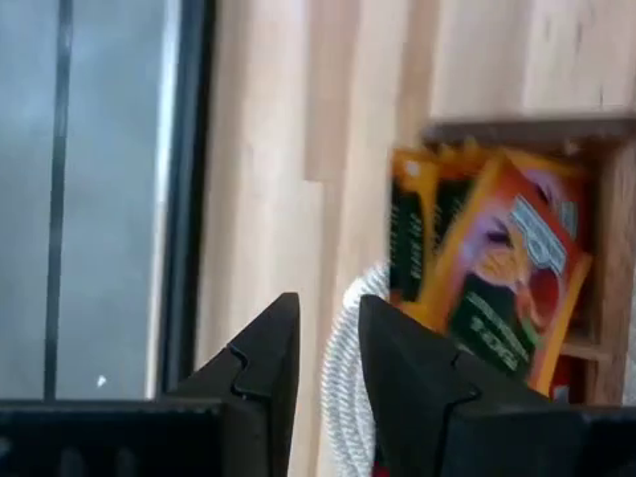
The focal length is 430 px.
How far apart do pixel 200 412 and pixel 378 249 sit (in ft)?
0.702

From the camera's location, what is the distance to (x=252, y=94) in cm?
27.2

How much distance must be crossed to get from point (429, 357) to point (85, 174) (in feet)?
5.505

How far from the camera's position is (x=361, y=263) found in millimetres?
247

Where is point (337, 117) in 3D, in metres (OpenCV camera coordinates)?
(0.011, -0.070, 0.251)

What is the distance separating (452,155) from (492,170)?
1.5 cm

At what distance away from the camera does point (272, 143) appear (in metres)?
0.268

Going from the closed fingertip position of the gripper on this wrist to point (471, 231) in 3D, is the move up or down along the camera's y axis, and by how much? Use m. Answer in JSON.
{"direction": "up", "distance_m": 0.023}

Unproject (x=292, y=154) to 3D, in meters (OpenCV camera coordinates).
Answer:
(-0.016, -0.051, 0.263)

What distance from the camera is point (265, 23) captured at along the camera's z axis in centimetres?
26.7

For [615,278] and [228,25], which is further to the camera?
[228,25]

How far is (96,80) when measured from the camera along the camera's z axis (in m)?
1.465

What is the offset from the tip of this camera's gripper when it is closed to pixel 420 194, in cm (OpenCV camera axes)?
(3.4, -3.7, 5.4)

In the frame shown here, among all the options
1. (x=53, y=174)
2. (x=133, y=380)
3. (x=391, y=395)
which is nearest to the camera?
(x=391, y=395)

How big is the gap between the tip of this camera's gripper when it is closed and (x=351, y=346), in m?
0.141

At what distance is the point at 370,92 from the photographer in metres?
0.243

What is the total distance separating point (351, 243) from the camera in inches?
9.82

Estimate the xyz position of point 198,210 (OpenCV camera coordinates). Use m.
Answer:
(-0.081, -0.019, 0.286)

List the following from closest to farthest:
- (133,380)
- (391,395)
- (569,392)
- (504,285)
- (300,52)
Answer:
(391,395) < (504,285) < (569,392) < (300,52) < (133,380)

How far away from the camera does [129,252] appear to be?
4.673 feet

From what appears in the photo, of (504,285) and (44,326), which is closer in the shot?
(504,285)

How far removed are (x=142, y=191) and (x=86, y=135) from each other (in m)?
0.337

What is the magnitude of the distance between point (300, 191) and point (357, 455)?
0.514ft

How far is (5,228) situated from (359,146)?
193.1 cm

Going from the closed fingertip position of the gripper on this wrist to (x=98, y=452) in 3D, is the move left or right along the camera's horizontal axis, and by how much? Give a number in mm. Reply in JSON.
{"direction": "left", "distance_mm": 23}

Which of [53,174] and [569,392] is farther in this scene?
[53,174]

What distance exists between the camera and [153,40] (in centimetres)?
136.1
